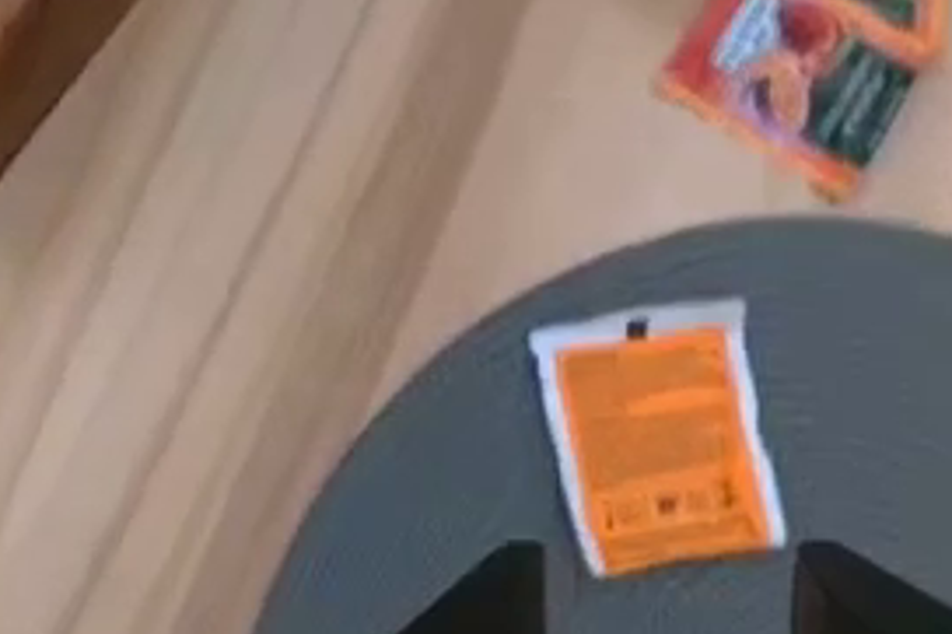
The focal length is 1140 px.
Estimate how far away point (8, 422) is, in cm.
32.1
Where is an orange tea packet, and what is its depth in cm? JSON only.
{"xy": [645, 373], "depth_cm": 35.0}
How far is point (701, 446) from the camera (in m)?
0.348
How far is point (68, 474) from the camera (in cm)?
32.1
